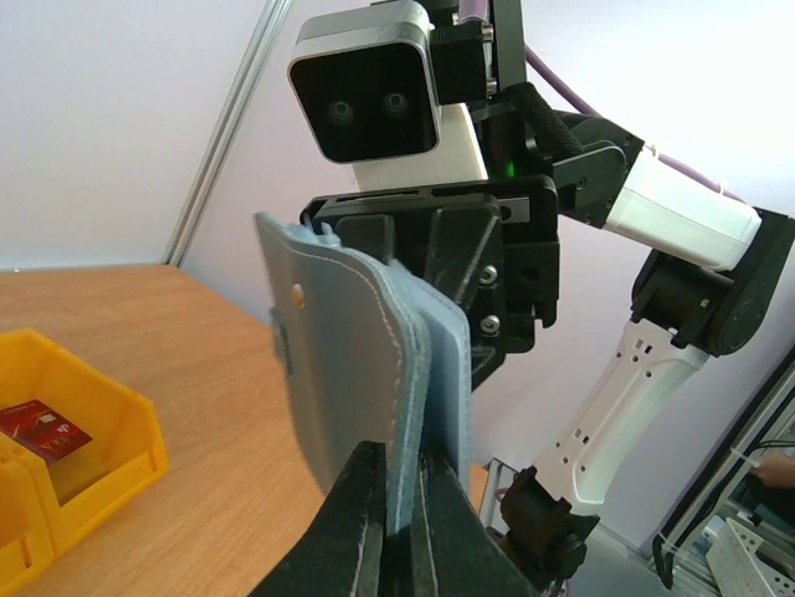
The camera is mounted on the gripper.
Question: Homework: in the wrist camera image, how far above or below the gripper axis is the yellow bin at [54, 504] (mm)?
Answer: down: 198

Question: Find the left/right offset of the yellow bin relative to the tips of the gripper. [mm]
Answer: left: 234

Question: Along the approach direction, how far must the gripper still advance to reach the red card (mm)? Number only.
Answer: 245

